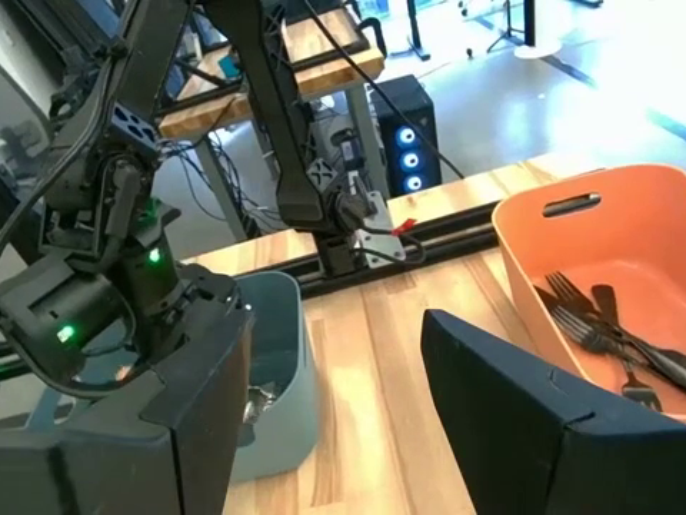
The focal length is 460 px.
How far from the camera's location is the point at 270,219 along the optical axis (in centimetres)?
188.9

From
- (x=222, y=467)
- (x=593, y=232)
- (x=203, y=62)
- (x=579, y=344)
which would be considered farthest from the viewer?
(x=203, y=62)

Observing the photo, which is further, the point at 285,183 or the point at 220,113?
the point at 220,113

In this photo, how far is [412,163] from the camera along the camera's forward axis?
211.4 cm

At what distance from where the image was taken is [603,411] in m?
0.066

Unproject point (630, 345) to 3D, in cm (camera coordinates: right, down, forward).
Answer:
(26.8, 8.2, 45.7)

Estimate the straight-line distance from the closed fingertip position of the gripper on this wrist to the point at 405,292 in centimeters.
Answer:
50.2

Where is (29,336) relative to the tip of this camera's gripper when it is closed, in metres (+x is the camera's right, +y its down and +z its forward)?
(-0.194, 0.031, 0.159)

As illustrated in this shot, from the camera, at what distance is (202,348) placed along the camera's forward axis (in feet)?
0.265

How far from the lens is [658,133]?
7.369ft

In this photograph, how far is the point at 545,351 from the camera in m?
0.441

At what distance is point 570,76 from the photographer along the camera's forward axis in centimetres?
297.1

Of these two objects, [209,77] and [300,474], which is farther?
[209,77]

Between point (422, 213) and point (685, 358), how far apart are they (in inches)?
14.98

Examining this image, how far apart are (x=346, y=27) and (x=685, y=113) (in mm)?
1702

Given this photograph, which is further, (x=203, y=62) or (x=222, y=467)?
(x=203, y=62)

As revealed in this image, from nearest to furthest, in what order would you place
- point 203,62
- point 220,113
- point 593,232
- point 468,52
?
point 593,232
point 220,113
point 203,62
point 468,52

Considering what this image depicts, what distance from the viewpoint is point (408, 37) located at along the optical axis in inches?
162.80

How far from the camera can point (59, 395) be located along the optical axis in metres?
0.456

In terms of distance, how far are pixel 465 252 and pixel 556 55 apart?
10.741 ft

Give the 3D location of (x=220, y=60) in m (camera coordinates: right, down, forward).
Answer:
(-0.465, -0.748, 1.719)

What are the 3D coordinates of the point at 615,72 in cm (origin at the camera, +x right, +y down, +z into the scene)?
(159.7, -109.2, 285.0)

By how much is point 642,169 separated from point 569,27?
3.834 metres

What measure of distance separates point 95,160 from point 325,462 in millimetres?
337

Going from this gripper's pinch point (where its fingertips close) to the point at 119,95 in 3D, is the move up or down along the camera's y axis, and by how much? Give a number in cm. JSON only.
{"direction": "up", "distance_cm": 13.5}

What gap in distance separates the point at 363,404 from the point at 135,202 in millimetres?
308

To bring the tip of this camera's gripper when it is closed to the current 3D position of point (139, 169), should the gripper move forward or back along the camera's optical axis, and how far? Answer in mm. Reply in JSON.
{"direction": "forward", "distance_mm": 209}
